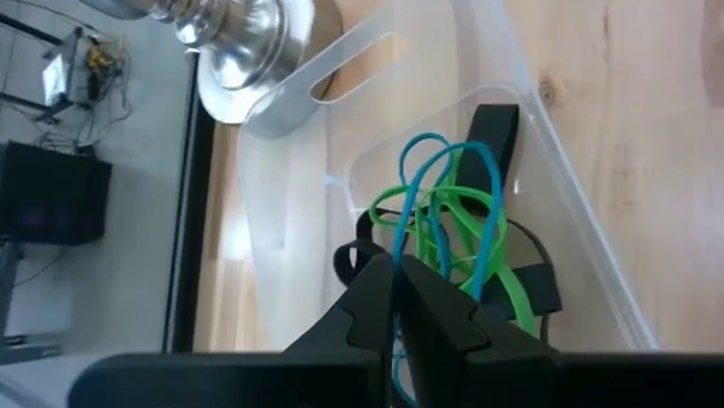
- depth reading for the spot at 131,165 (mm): 2171
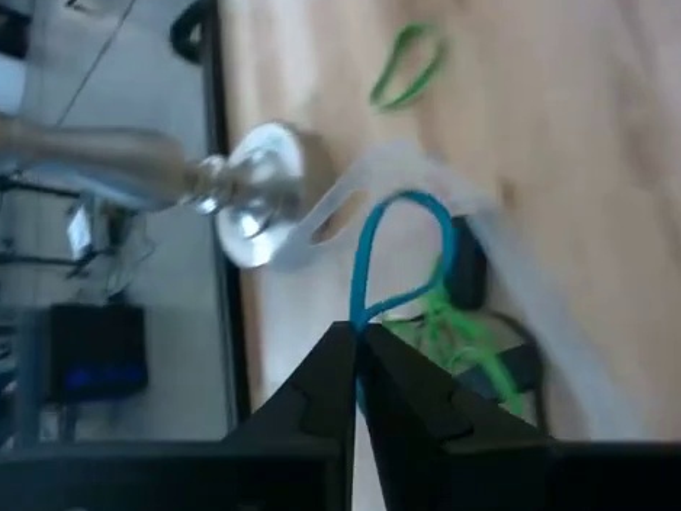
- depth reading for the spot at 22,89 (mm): 4500
